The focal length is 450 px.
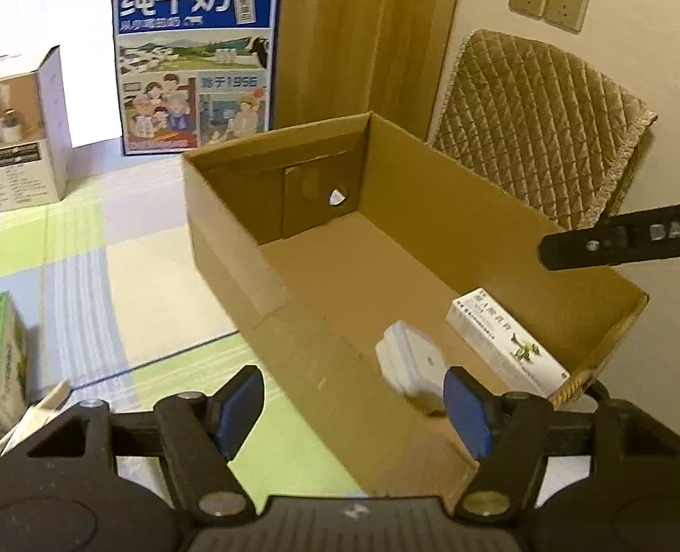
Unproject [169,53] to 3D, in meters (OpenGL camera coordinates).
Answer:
(-0.226, 0.289, -0.512)

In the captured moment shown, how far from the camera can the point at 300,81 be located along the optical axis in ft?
2.539

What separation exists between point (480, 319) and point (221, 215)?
239 mm

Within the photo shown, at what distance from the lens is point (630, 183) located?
2.165 feet

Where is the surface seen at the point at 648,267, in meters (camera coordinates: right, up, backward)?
(0.559, 0.013, -0.681)

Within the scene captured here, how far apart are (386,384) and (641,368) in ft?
2.621

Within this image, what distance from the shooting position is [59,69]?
0.481 m

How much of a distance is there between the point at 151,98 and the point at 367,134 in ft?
1.026

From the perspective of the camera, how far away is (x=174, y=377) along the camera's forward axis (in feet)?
1.142

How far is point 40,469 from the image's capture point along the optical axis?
0.060m

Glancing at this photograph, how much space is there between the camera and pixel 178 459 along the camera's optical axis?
0.240 ft

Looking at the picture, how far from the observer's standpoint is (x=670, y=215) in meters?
0.132

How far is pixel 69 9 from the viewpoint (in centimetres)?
101.8

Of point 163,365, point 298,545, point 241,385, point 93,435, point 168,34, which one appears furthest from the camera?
point 168,34

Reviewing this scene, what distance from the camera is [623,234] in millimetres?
152

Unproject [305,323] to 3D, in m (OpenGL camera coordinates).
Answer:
(-0.020, -0.027, -0.255)

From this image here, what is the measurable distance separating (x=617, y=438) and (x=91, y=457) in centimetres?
10.1

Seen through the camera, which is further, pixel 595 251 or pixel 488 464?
pixel 595 251

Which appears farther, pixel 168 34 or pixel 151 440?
pixel 168 34

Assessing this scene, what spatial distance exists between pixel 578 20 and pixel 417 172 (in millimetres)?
530

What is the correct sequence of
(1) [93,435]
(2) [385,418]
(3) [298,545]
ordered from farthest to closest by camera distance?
1. (2) [385,418]
2. (1) [93,435]
3. (3) [298,545]

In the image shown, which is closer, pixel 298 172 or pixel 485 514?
pixel 485 514

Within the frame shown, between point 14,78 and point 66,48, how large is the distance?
98.9 centimetres
